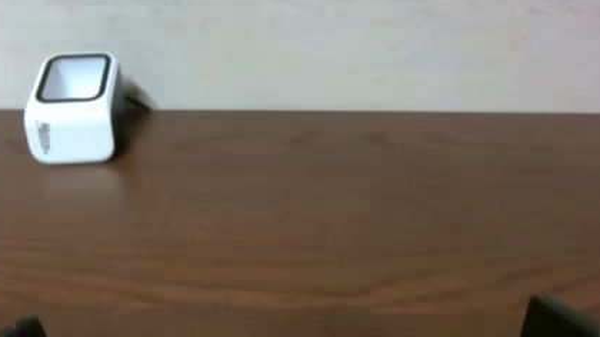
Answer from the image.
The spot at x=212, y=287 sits 0.33 meters from the camera.
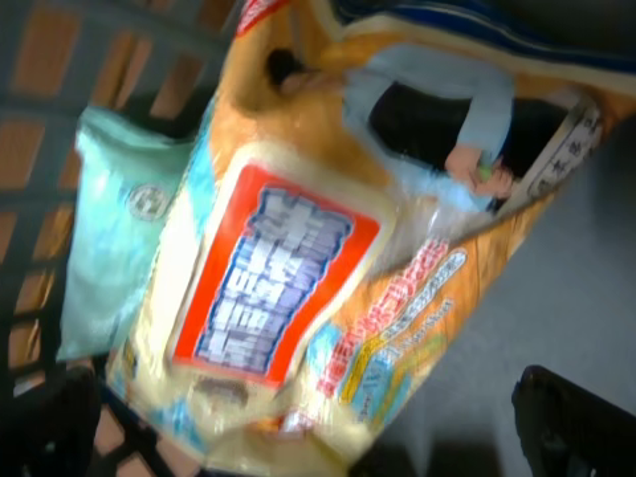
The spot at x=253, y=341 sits 0.15 meters from the camera.
